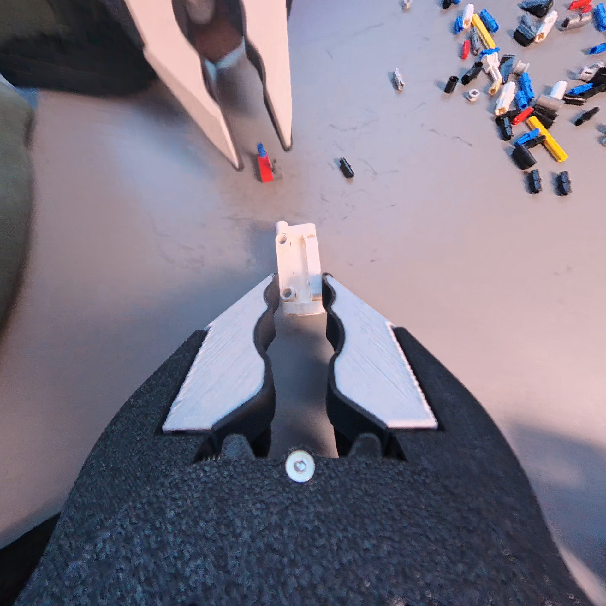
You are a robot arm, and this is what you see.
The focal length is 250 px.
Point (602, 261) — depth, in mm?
It's 155 mm away.
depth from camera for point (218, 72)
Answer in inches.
About 8.9 in from the camera.
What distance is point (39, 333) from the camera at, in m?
Roughly 0.178 m from the viewpoint.
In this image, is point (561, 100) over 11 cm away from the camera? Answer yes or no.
yes
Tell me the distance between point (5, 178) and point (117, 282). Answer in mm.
roughly 118 mm
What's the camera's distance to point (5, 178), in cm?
Somewhere near 19.0 cm.
